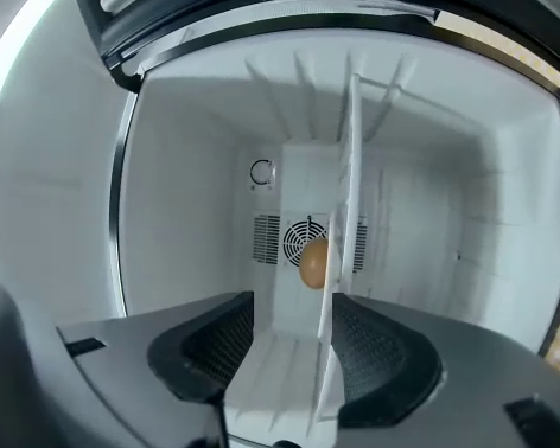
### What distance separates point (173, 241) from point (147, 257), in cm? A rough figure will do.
They're about 4 centimeters apart.

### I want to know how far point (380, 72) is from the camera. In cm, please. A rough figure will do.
Maybe 10 centimeters.

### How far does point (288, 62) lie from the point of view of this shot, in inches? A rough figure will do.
Close to 4 inches.

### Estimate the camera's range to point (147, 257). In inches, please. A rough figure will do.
About 6 inches.

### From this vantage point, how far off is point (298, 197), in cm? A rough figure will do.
The camera is 30 centimeters from point (298, 197).

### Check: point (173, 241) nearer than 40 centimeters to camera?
Yes.

